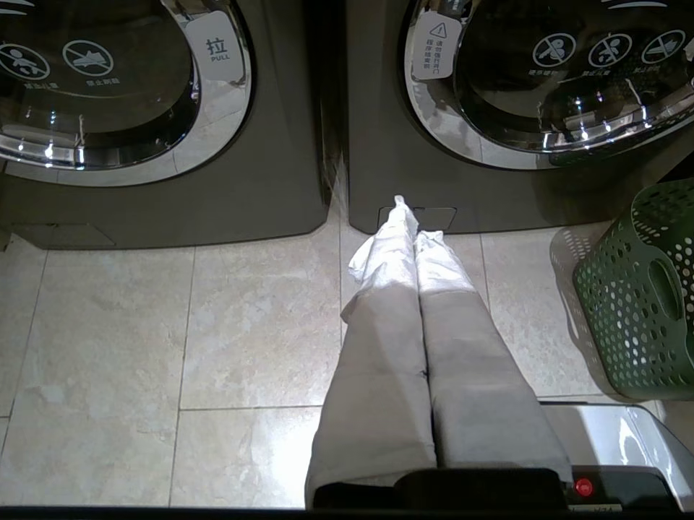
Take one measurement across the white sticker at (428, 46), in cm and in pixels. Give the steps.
Real span ≈ 5.4 cm
Edges: (413, 43), (454, 51)
Span in pixels = √((454 - 413)² + (51 - 43)²) = 42 px
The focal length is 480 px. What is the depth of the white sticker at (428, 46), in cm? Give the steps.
Depth = focal length × real span / span in pixels = 480 × 5.4 / 42 = 61.7 cm
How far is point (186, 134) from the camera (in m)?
0.71
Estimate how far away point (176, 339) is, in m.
1.04
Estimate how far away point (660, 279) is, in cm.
77.5
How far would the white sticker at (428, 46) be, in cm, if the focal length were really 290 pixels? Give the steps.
Depth = focal length × real span / span in pixels = 290 × 5.4 / 42 = 37.3 cm
